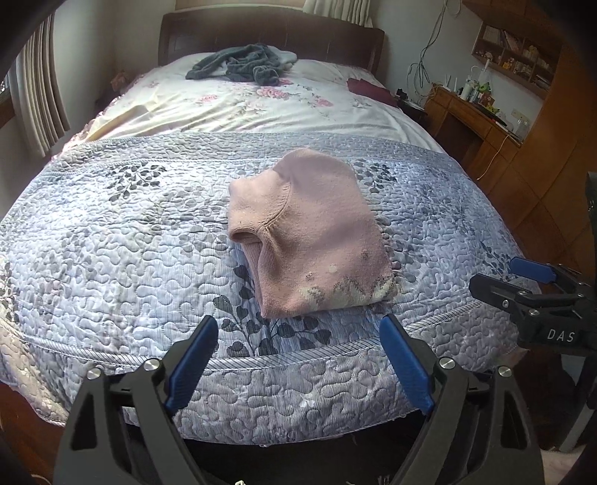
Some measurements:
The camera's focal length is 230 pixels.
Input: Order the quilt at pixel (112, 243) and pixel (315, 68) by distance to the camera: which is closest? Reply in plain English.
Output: Comparing the quilt at pixel (112, 243) and pixel (315, 68), the smaller distance from the camera belongs to the quilt at pixel (112, 243).
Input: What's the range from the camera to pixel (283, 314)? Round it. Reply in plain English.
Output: Measured from the camera, pixel (283, 314) is 28 centimeters away.
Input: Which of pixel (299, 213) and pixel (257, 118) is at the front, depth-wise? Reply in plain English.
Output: Of pixel (299, 213) and pixel (257, 118), the one in front from the camera's view is pixel (299, 213).
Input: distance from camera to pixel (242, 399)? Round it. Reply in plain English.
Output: From the viewpoint of this photo, pixel (242, 399) is 24 centimeters away.
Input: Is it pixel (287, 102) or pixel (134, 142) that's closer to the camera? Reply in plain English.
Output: Of pixel (287, 102) and pixel (134, 142), nearest the camera position is pixel (134, 142).
